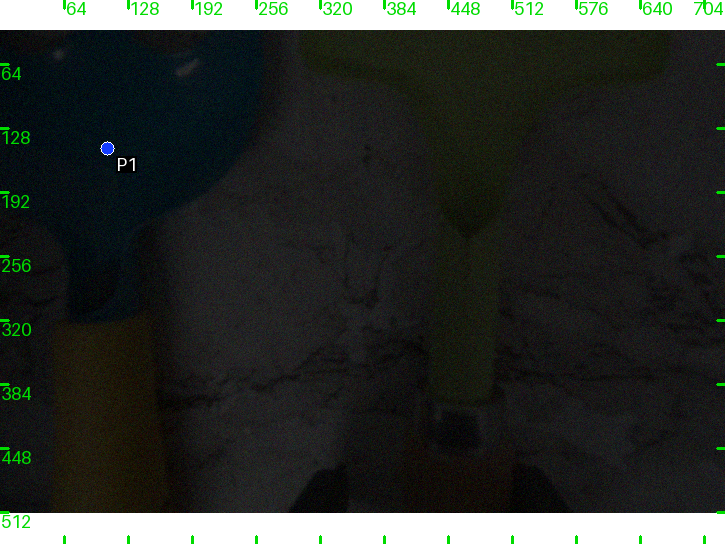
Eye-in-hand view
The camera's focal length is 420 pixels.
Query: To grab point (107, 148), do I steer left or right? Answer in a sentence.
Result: Compared with the jaws, point (107, 148) is off to the left.
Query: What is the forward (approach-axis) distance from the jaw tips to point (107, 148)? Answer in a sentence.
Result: Point (107, 148) lies ahead of the gripper tips, along the gripper axis, by 25 millimeters.
